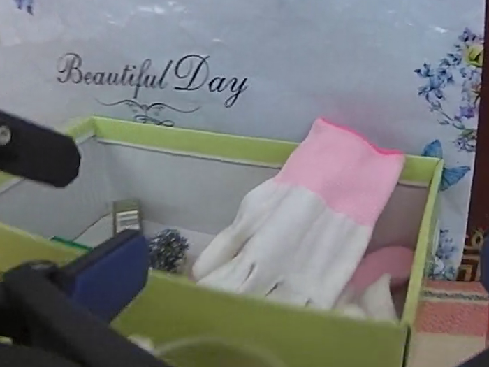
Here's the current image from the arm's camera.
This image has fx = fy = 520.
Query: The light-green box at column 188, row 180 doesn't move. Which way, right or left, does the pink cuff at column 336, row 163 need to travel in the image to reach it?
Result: left
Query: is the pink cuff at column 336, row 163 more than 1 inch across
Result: Yes.
